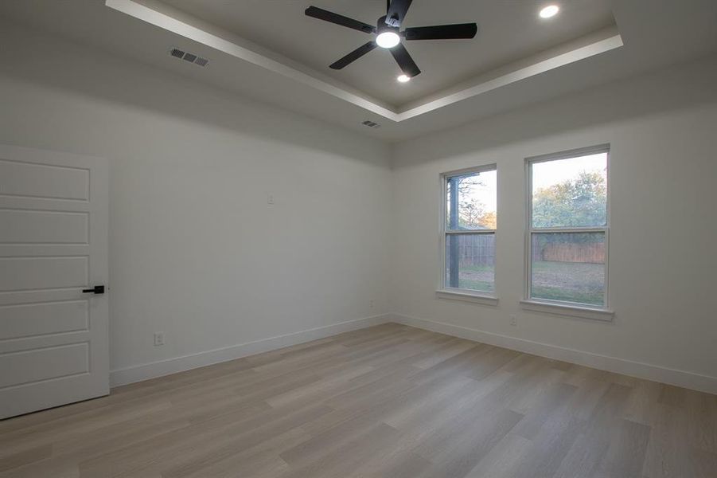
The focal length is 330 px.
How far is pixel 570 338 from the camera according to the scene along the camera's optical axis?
12.4ft

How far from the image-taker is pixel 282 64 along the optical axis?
3.48 m

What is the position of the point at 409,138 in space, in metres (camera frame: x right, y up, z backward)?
(0.84, 1.66, -5.51)

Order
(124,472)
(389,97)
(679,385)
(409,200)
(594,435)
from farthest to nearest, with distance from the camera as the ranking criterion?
(409,200)
(389,97)
(679,385)
(594,435)
(124,472)

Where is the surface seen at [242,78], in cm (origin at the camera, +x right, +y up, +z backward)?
(-123, 169, -354)

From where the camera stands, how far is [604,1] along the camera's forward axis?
2748 mm

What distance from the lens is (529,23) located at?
3045mm

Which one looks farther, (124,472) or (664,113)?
(664,113)

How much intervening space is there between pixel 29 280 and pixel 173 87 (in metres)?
2.17

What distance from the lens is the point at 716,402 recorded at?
281 centimetres

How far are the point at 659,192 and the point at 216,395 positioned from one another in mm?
4590

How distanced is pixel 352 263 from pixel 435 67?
2868mm

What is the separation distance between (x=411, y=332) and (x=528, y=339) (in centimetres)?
159

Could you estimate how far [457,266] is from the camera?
16.5 feet

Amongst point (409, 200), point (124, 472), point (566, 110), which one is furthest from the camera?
point (409, 200)

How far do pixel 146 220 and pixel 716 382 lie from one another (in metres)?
5.45

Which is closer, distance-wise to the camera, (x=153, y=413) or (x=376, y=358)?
(x=153, y=413)

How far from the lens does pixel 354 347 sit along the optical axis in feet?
14.0

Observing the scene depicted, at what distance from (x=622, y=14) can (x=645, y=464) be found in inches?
123

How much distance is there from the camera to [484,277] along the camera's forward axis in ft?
15.4

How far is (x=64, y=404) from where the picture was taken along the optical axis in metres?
2.71

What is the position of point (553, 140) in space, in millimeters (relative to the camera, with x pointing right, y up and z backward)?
(2310, 1165, -3967)

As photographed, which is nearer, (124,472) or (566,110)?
(124,472)
